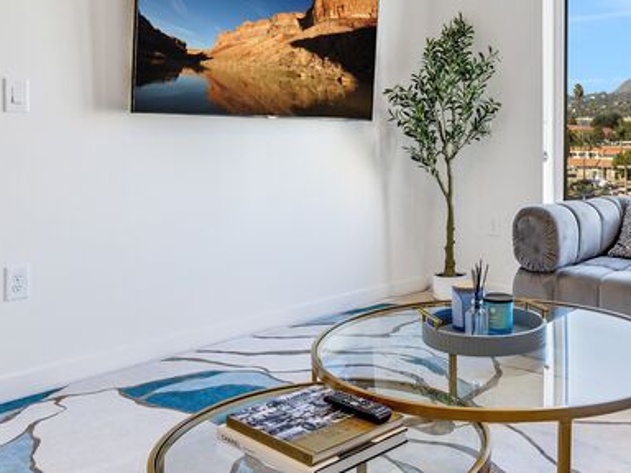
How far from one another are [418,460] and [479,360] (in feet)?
1.32

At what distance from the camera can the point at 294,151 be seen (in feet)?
12.9

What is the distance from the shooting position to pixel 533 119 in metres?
4.04

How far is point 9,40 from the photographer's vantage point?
301 centimetres

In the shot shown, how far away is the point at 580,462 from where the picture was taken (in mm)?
2272

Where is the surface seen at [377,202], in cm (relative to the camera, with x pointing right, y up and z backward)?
(39, 21, -436)

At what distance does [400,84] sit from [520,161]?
0.85 metres

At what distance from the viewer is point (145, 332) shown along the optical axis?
351 centimetres

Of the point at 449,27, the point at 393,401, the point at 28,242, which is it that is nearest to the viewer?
the point at 393,401

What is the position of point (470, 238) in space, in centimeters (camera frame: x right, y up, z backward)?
(97, 0, -450)

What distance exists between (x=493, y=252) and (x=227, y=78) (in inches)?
73.9

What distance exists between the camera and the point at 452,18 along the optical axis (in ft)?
14.4

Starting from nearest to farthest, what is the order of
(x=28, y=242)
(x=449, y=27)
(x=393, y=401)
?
(x=393, y=401) → (x=28, y=242) → (x=449, y=27)

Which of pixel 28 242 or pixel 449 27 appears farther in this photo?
pixel 449 27

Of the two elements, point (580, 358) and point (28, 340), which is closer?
point (580, 358)

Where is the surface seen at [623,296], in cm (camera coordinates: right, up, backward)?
(124, -24, -289)

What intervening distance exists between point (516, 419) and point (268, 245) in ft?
8.19

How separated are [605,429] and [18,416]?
200 centimetres

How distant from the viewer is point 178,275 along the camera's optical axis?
141 inches

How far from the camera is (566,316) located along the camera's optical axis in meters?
2.28

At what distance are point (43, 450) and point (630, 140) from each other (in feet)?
9.74

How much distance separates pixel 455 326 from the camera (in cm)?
206
